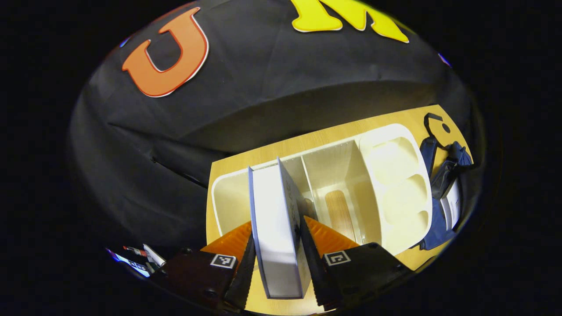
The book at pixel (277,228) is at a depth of 10.7 centimetres.
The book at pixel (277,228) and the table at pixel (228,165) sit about 42.8 centimetres from each other.
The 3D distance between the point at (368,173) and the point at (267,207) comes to 15.1 centimetres.
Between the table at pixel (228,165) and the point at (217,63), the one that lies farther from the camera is the table at pixel (228,165).
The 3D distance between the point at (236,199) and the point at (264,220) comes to 14.4 centimetres.
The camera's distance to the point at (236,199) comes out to 23.9 centimetres.
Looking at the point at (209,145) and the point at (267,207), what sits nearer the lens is the point at (267,207).
